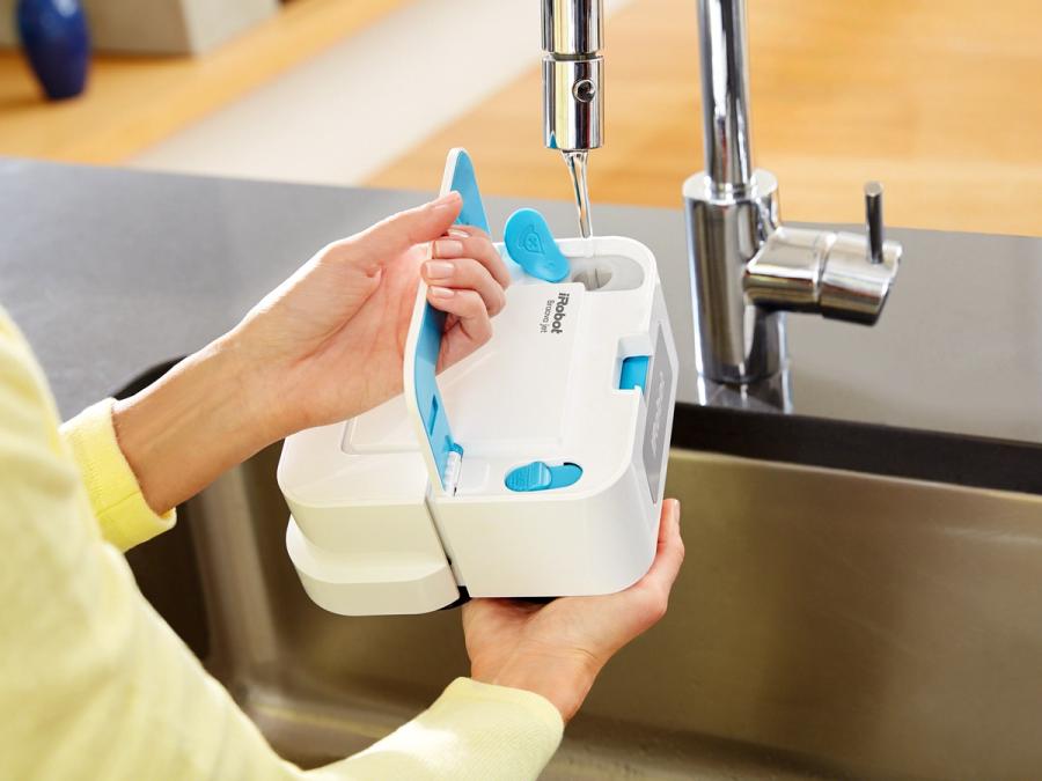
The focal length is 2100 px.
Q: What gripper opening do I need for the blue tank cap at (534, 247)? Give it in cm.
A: 2.1 cm.
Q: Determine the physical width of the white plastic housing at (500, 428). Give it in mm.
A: 192 mm.
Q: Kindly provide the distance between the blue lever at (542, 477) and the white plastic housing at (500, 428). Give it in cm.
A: 4.0 cm.
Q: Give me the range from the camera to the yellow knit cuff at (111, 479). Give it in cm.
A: 97.3 cm.
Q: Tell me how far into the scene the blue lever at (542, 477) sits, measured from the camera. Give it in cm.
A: 87.0 cm.
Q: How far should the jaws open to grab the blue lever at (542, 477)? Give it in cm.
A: 1.2 cm.
